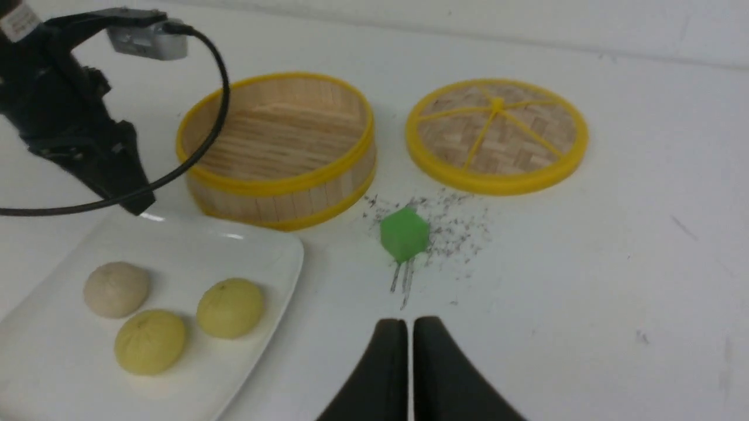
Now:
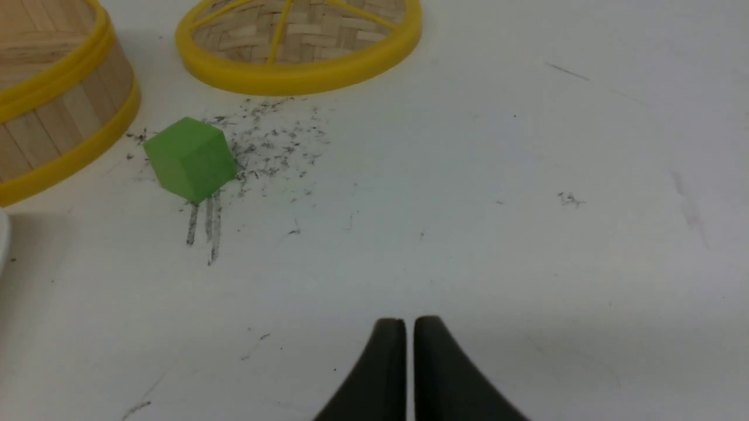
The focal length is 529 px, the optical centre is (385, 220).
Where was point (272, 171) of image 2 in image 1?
[449, 252]
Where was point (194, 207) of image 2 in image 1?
[398, 265]
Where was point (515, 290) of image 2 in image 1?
[580, 388]
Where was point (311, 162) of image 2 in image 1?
[475, 253]
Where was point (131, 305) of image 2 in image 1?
[356, 319]
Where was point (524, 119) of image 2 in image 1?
[635, 262]
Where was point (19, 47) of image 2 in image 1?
[308, 112]
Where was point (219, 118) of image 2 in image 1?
[422, 199]
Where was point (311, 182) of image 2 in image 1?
[471, 268]
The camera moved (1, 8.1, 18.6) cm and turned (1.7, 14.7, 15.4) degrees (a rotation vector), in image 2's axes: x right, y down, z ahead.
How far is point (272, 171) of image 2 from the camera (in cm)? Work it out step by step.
Match in image 1: (449, 252)
Lens distortion: small
Without the rotation = (449, 252) rotated by (-1.7, -14.7, -15.4) degrees = (323, 268)
Shift in y = 268 - 171 = 97 px
Pixels from centre = 268 - 220 = 48 px
Depth = (focal length × move down - pixels from centre × move ahead) / shift = (529 × 8.1 - 48 × 18.6) / 97 = (4284.9 - 892.8) / 97 = 3392.1 / 97 = 35.0 cm
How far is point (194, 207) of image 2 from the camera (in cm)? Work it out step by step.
Match in image 1: (398, 265)
Lens distortion: small
Without the rotation = (398, 265) rotated by (-1.7, -14.7, -15.4) degrees = (276, 295)
Shift in y = 295 - 207 = 88 px
Pixels from centre = 295 - 220 = 75 px
Depth = (focal length × move down - pixels from centre × move ahead) / shift = (529 × 8.1 - 75 × 18.6) / 88 = (4284.9 - 1395) / 88 = 2889.9 / 88 = 32.8 cm
